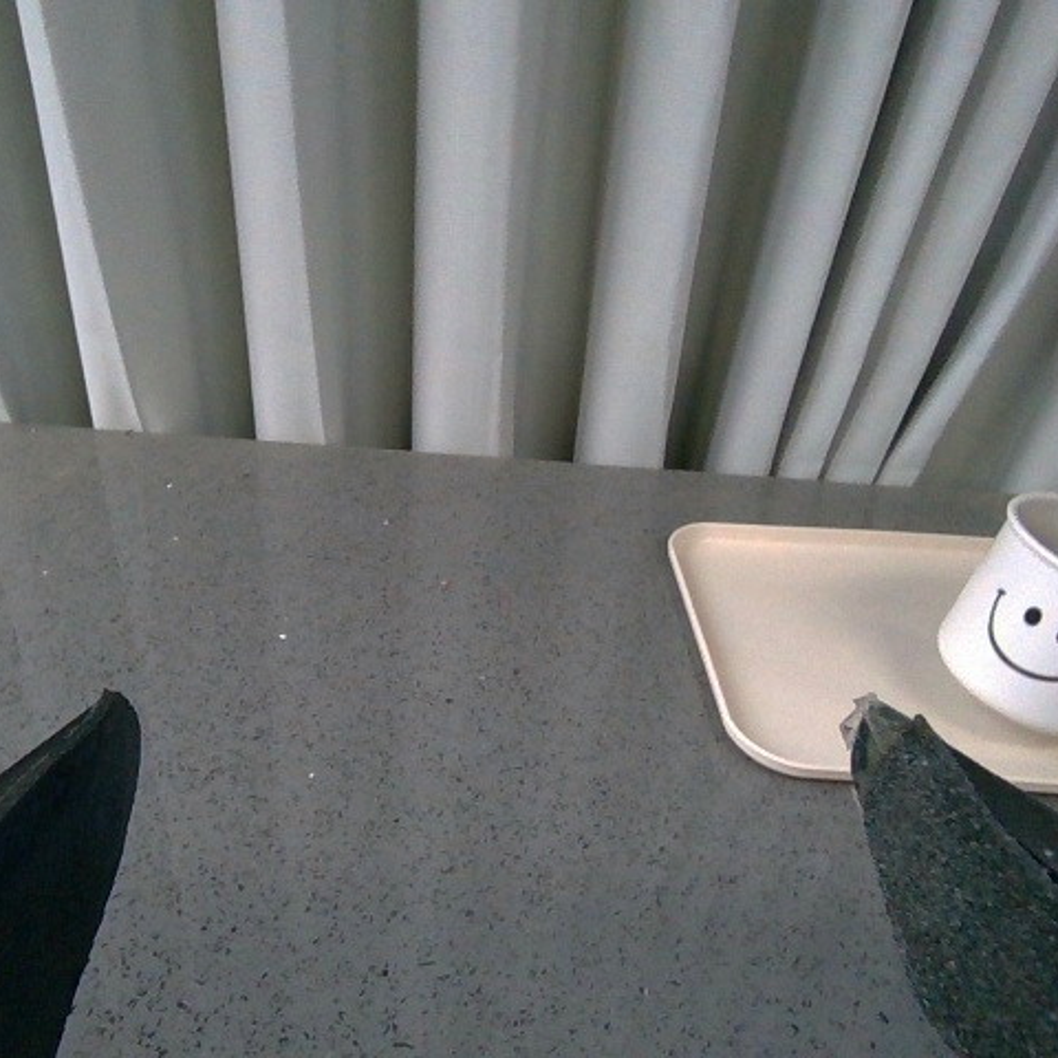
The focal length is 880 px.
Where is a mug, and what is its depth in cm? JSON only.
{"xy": [1023, 571], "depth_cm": 39.9}
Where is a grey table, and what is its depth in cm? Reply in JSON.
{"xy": [366, 620], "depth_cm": 51.2}
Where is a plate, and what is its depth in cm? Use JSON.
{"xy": [785, 642], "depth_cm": 50.3}
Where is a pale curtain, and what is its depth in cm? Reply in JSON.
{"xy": [435, 219], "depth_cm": 60.4}
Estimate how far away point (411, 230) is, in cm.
64.1
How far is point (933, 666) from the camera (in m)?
0.485
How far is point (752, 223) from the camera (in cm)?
60.6
